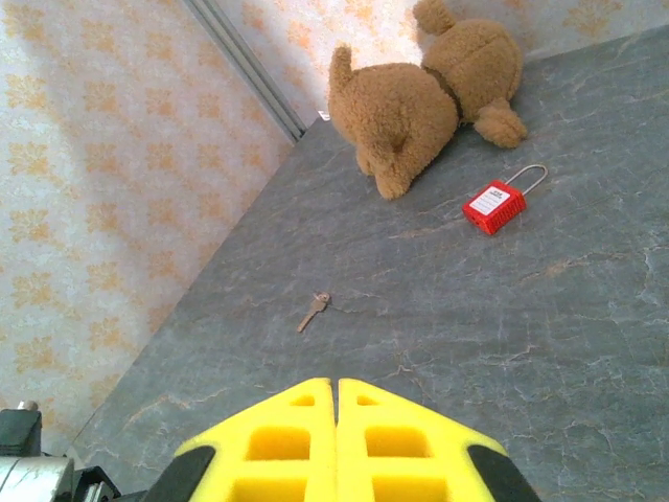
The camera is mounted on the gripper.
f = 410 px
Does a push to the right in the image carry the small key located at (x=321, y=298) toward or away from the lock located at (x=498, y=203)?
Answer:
Toward
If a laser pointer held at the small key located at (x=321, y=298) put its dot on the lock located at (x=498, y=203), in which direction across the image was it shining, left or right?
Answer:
Right
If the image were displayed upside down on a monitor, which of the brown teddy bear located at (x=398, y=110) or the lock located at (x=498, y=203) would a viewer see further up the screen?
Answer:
The lock
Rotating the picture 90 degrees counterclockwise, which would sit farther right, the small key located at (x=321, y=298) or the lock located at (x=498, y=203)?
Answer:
The small key
